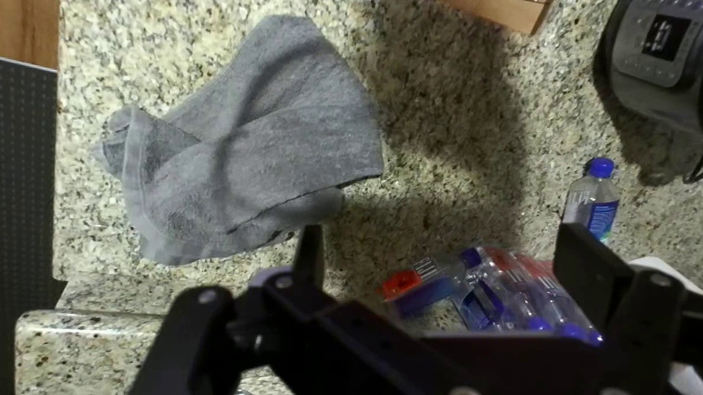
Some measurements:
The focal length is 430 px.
1. 8 inches: is the towel at pixel (x=294, y=141) farther than that from the camera?
Yes
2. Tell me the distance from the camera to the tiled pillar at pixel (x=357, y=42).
Can't see any tiled pillar
